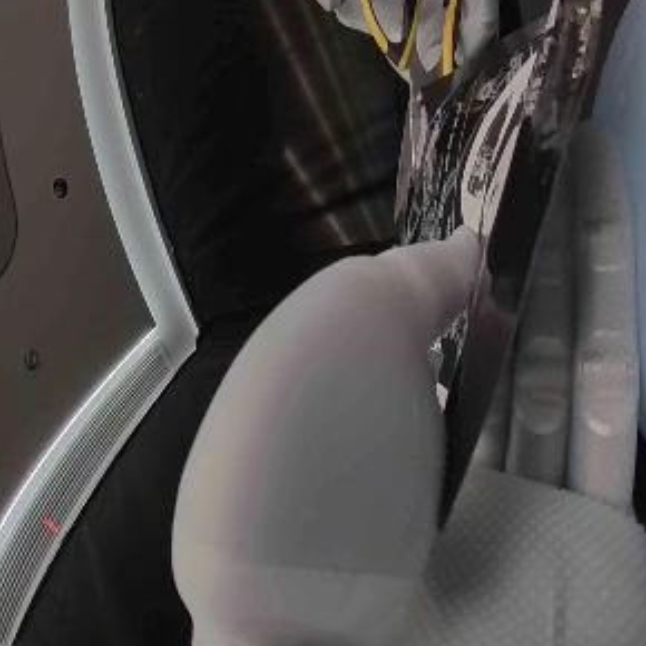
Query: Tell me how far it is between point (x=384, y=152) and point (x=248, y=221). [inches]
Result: about 23.7 inches
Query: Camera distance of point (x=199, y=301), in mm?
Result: about 1500 millimeters
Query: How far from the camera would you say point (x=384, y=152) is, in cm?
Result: about 103.7 centimeters
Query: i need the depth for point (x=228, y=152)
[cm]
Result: about 114.9 centimeters
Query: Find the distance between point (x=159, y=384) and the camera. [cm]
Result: about 137.8 centimeters
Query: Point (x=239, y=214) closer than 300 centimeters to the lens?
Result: yes
